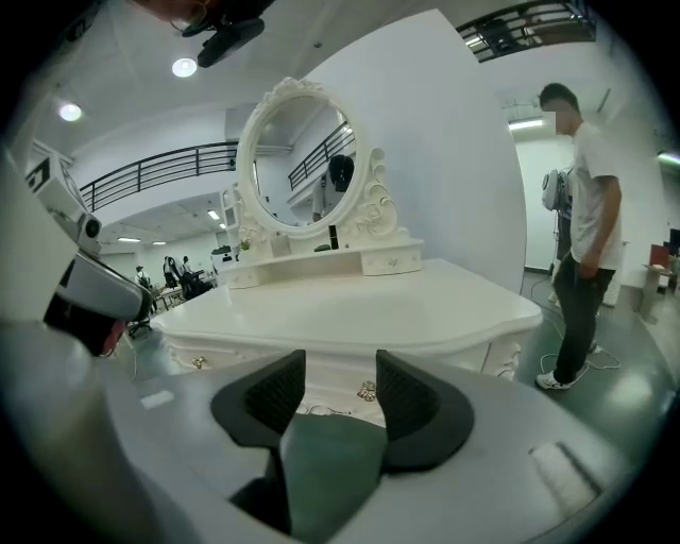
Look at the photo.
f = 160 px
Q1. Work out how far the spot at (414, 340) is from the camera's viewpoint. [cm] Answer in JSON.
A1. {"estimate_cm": 17.9}

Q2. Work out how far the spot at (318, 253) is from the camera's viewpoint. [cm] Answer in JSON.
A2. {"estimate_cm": 48.4}

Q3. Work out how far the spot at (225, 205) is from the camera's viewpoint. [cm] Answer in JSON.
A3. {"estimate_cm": 193.9}

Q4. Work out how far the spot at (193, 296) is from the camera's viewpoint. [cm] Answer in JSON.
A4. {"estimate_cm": 229.0}

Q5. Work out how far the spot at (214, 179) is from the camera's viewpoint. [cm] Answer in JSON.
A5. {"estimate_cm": 269.8}

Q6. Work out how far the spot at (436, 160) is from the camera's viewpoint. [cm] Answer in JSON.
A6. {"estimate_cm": 51.1}

